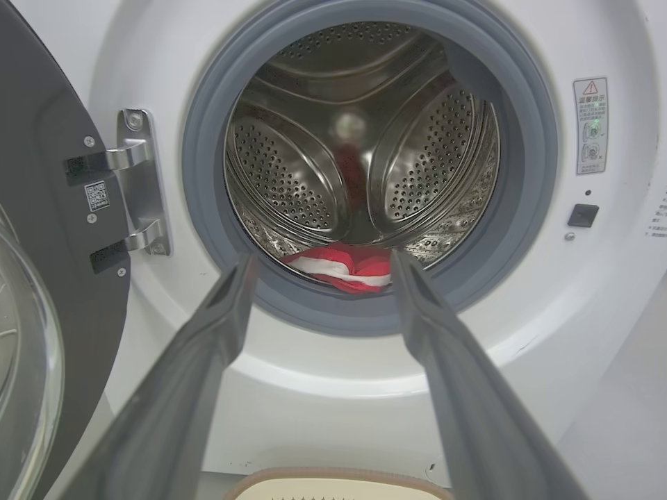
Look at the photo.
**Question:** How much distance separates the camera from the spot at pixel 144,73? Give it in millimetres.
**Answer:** Approx. 275 mm.

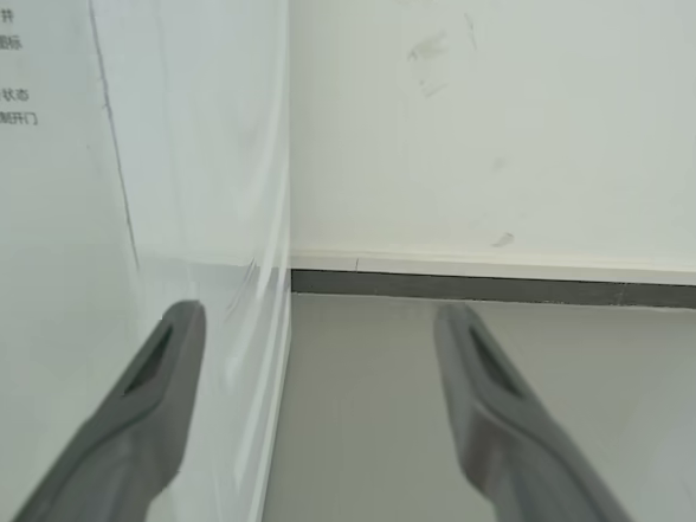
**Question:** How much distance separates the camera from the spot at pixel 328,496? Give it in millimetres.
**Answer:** Approx. 618 mm.

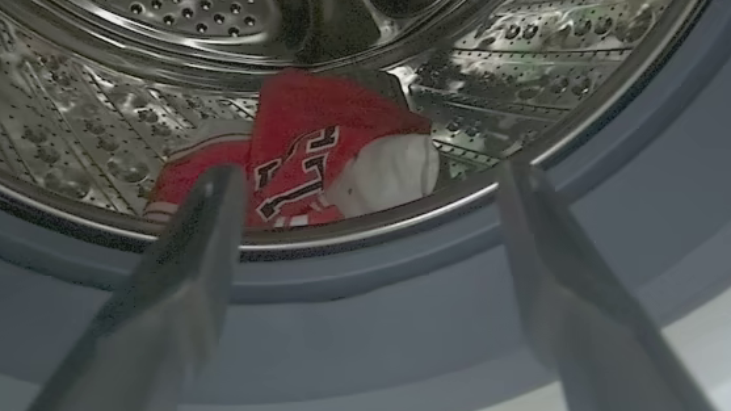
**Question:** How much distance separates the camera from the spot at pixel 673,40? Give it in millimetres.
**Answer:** Approx. 227 mm.

